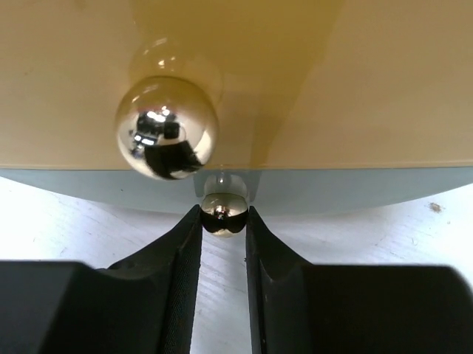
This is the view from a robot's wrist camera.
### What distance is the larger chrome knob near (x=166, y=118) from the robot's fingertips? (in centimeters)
8.8

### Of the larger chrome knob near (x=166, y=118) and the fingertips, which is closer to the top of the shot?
the larger chrome knob near (x=166, y=118)

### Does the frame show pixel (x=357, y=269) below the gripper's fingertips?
yes

